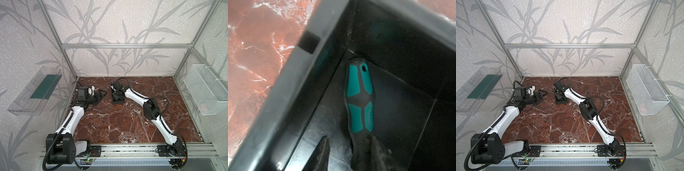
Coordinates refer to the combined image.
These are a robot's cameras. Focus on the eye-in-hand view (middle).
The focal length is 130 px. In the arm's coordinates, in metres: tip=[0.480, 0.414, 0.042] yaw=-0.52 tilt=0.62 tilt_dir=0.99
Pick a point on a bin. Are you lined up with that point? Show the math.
Bin: pixel (289, 82)
Spot straight below the gripper: (347, 131)
Error right in the image ≈ -0.023 m
Error up in the image ≈ 0.039 m
Image right, in the arm's axes = (cos(yaw), sin(yaw)) = (cos(-0.52), sin(-0.52)) = (0.868, -0.497)
Image up, in the arm's axes = (-sin(yaw), cos(yaw)) = (0.497, 0.868)
Move = error right × image right + error up × image up = -0.023 × (0.868, -0.497) + 0.039 × (0.497, 0.868) = (-0.001, 0.045) m
Target = tip + move = (0.480, 0.414) + (-0.001, 0.045) = (0.479, 0.459) m
Length of the move = √((-0.001)² + 0.045²) = 0.045 m
Lined up (within 0.02 m)? 0.045 ≥ 0.02, so no
